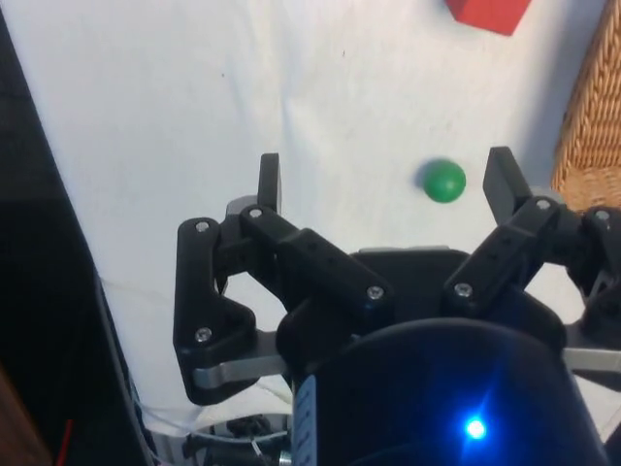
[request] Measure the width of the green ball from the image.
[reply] 41 mm.
